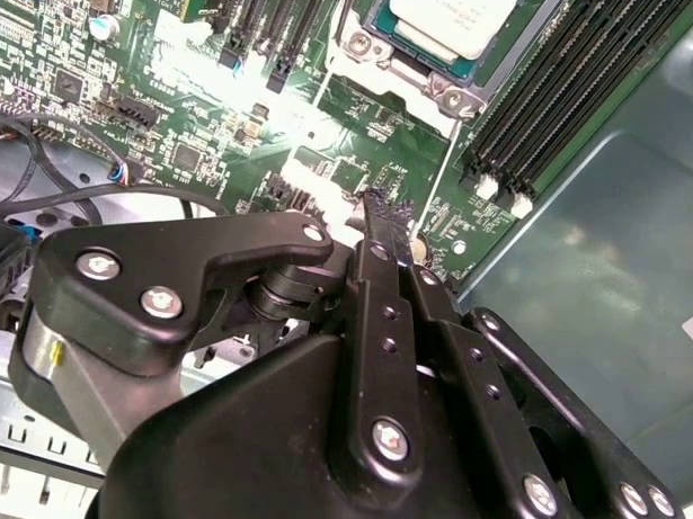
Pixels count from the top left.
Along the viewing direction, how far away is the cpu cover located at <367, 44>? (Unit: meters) 0.180m
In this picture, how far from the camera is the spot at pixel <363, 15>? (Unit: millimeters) 178mm
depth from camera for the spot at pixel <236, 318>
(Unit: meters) 0.105m
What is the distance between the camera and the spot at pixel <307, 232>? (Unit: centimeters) 11.4cm
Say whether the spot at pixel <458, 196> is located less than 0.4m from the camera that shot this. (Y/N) Y
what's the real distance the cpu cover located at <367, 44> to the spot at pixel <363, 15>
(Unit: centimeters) 1.1cm
